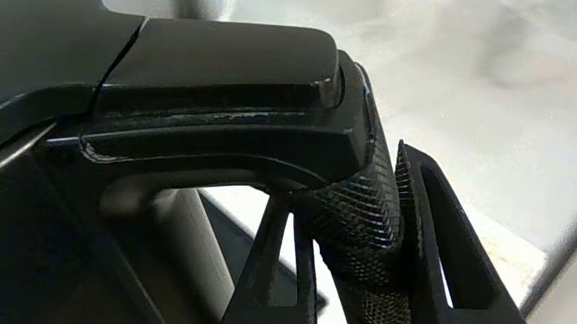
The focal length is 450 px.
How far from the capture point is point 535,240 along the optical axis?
0.421m

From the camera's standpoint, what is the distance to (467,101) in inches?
16.24

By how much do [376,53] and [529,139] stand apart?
0.565ft

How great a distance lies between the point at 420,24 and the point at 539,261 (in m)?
0.256

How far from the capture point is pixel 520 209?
0.418m

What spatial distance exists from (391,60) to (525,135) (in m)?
0.149

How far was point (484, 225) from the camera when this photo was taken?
449mm

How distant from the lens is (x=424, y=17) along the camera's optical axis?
0.406 m

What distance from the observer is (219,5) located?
0.598m

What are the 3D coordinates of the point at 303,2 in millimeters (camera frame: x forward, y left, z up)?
(508, -18, 176)

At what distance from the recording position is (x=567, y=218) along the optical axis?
1.274 ft

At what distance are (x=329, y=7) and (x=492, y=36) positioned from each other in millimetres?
181

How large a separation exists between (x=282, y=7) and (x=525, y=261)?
383 millimetres

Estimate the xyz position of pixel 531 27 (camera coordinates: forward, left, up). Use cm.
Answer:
(34.4, -19.0, 10.5)

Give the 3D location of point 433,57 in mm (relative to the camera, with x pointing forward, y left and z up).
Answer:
(418, -136, 97)

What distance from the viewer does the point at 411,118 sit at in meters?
0.468

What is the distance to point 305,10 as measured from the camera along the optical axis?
51.1 cm
